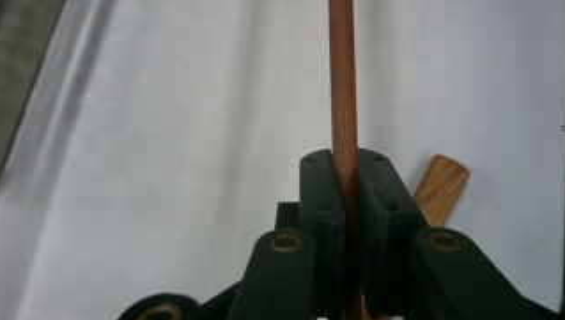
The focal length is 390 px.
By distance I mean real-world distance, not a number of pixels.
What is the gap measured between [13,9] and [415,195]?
182 mm

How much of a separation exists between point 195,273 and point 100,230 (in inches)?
1.80

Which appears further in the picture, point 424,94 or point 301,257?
point 424,94

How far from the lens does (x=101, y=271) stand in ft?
0.543

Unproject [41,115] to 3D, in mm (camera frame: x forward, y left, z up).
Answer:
(183, 110, 20)

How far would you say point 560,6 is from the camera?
174 mm

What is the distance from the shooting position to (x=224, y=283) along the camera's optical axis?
0.160m

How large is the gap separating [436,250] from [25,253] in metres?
0.172

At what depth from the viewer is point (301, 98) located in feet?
0.573

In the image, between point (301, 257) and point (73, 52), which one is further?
point (73, 52)

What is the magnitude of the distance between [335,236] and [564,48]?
167mm

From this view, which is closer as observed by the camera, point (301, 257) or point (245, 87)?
point (301, 257)

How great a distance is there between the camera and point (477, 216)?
157 millimetres

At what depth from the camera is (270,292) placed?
5.9 cm

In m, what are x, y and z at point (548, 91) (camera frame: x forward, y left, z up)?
(0.165, -0.121, 0.031)

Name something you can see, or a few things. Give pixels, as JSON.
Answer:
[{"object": "rod", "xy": [340, 48]}]

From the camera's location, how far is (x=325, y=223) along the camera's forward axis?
76 millimetres

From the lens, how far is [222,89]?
0.587ft
